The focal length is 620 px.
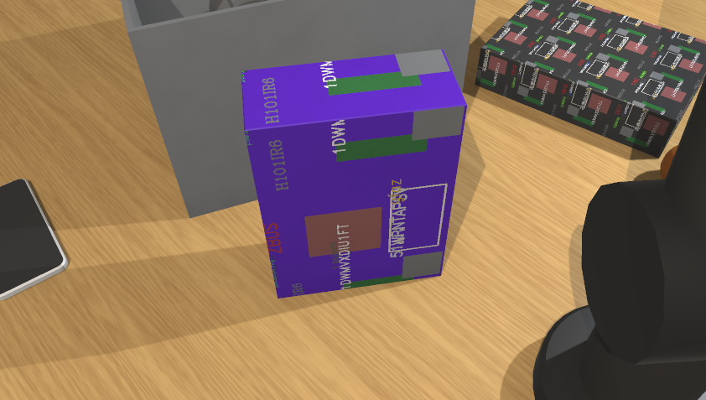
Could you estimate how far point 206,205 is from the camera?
62.8 cm

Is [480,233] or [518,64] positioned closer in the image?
[480,233]

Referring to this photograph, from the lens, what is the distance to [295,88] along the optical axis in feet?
1.446

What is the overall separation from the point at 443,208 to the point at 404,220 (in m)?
0.034

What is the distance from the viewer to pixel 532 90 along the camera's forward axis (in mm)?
722

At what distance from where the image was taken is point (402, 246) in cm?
53.6

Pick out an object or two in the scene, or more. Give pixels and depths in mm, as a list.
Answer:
- box [596,70]: 696 mm

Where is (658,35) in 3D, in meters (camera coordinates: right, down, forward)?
(0.365, -0.196, 0.738)

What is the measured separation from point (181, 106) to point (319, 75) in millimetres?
149

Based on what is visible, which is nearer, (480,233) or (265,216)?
(265,216)

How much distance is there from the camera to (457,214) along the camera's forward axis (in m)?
0.630

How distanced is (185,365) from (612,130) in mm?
512

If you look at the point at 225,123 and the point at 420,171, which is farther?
the point at 225,123

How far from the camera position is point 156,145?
0.707 meters

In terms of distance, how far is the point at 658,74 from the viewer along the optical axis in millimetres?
688

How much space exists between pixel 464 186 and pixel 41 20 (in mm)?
657

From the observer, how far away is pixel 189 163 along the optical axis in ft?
1.906

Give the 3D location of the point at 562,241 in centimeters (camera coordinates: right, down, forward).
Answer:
(20.5, 4.0, 60.5)
